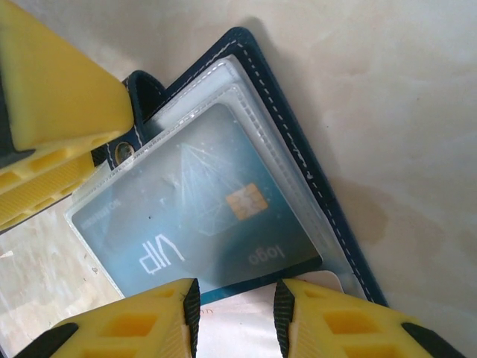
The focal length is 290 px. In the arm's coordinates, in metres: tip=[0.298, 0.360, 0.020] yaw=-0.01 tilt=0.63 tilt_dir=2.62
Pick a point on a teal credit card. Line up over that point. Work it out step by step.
Teal credit card: at (199, 209)
Where the gripper would land: (244, 289)
Offset right in the image ~ -0.013 m
Offset up in the image ~ 0.026 m
Image right, in the arm's axes = (cos(yaw), sin(yaw)) = (cos(-0.01), sin(-0.01)) = (1.000, -0.010)
Image up, in the arm's axes = (-sin(yaw), cos(yaw)) = (0.010, 1.000)
Move = offset right * image right + offset up * image up = -0.013 * (1.000, -0.010) + 0.026 * (0.010, 1.000) = (-0.013, 0.026) m
Goal = tip + move = (0.298, 0.360) + (-0.013, 0.026) = (0.285, 0.386) m
Distance to move = sqrt((-0.013)**2 + 0.026**2) = 0.029 m
Already lined up (within 0.02 m)? 0.029 >= 0.02, so no
